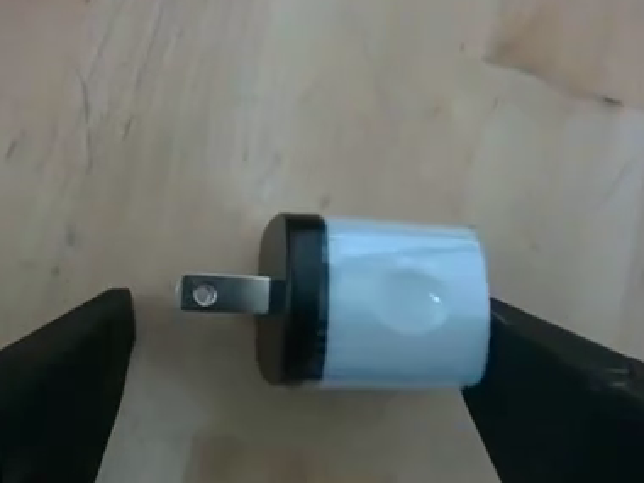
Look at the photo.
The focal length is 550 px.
(1) I need to know whether the plug adapter at 375,324 is less than 2 in from the hand's fingertips.
Solution: yep
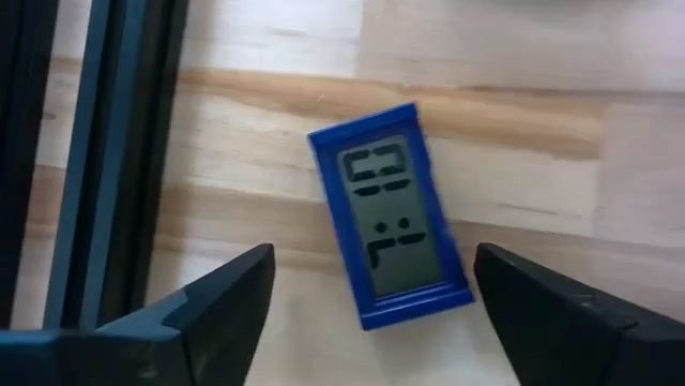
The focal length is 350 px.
(2) I need to know whether the small blue clock is less than 0.86 in from the hand's fingertips.
Solution: yep
